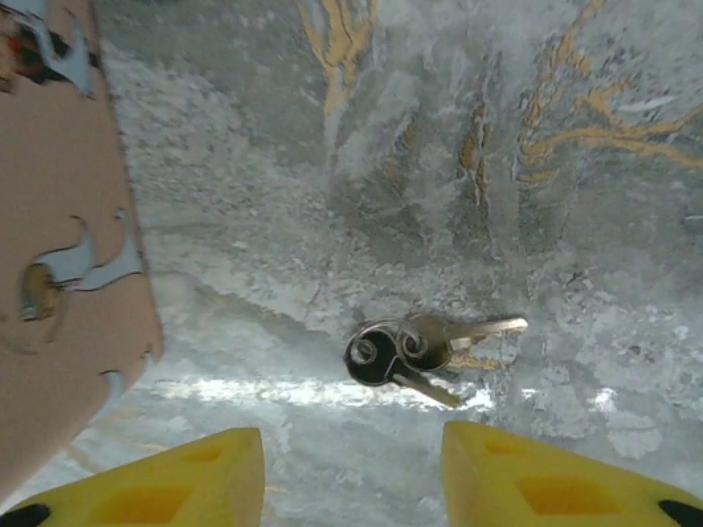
Between point (x=143, y=477) and point (x=650, y=396), the one that comes first in depth is point (x=143, y=477).
The distance between the camera and point (x=540, y=302) comes out to 11.9cm.
By my estimate, point (x=60, y=80) is 10.6cm from the camera.
As for point (x=364, y=417) and point (x=539, y=167), the farther away is point (x=364, y=417).
Point (x=142, y=37) sits 11.7cm from the camera.
